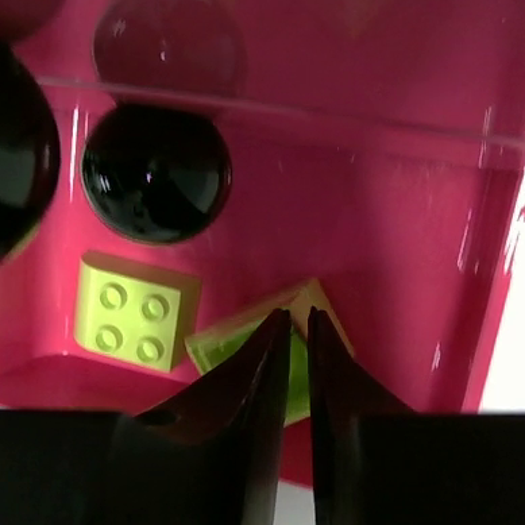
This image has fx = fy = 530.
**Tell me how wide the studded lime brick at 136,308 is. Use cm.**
The real width of the studded lime brick at 136,308 is roughly 4.2 cm.

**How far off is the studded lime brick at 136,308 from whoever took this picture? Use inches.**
The distance from the camera to the studded lime brick at 136,308 is 7.3 in.

